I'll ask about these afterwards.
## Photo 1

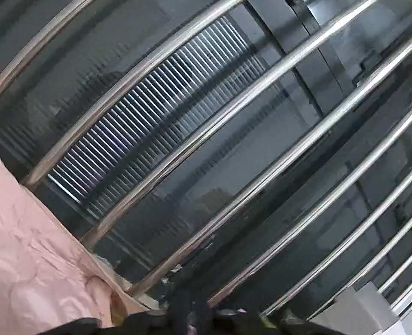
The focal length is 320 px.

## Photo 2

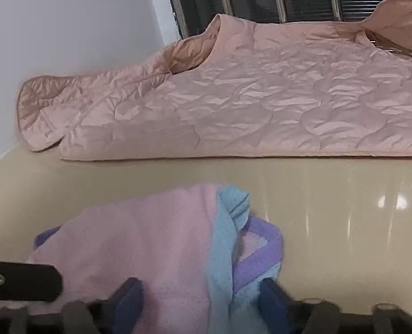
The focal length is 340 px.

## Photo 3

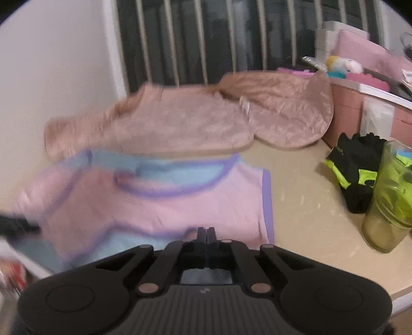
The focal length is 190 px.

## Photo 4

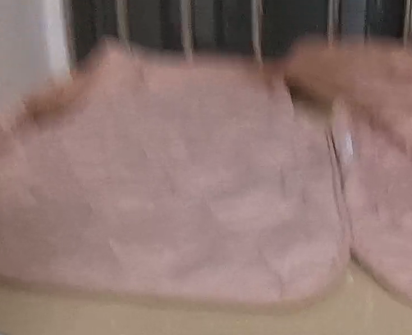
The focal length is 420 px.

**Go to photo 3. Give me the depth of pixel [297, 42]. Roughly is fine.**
The estimated depth of pixel [297, 42] from the camera is 578 mm.

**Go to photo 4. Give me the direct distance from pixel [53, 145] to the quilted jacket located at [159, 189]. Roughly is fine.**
The straight-line distance between pixel [53, 145] and the quilted jacket located at [159, 189] is 242 mm.

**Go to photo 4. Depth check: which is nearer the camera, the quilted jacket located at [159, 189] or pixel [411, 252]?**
For the quilted jacket located at [159, 189] versus pixel [411, 252], closer to the camera is pixel [411, 252].

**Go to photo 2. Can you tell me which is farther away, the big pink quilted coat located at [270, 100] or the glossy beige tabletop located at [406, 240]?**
Of the big pink quilted coat located at [270, 100] and the glossy beige tabletop located at [406, 240], the camera is farther from the big pink quilted coat.

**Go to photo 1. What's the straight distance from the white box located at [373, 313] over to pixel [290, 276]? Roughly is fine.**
Straight-line distance, the white box located at [373, 313] to pixel [290, 276]: 210 mm.

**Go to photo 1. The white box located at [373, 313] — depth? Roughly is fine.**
The range from the camera to the white box located at [373, 313] is 569 mm.

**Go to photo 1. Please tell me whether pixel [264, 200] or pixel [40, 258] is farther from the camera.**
As for pixel [264, 200] and pixel [40, 258], the farther away is pixel [264, 200].

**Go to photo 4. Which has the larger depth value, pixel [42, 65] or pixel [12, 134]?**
Between pixel [12, 134] and pixel [42, 65], the one that lies farther from the camera is pixel [42, 65].

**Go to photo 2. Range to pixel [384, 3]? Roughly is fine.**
Relative to the camera, pixel [384, 3] sits at a depth of 483 mm.

